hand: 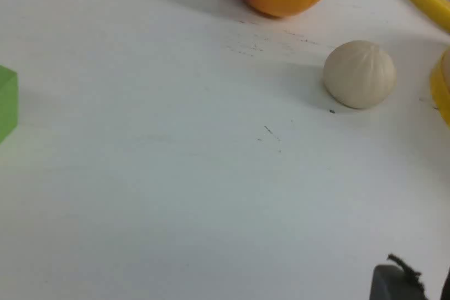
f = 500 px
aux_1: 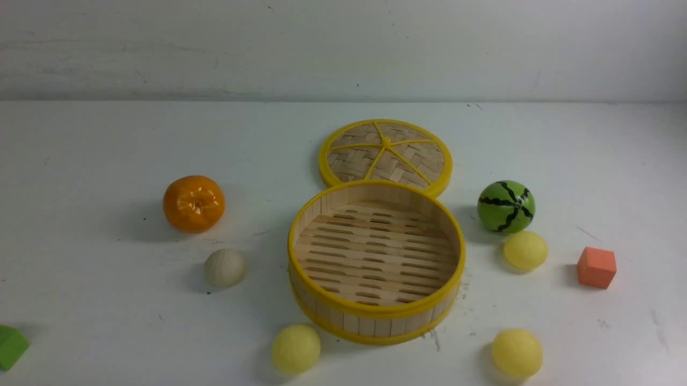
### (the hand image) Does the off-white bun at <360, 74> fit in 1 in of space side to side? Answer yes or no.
no

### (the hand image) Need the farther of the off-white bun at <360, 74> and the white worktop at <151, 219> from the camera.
off-white bun

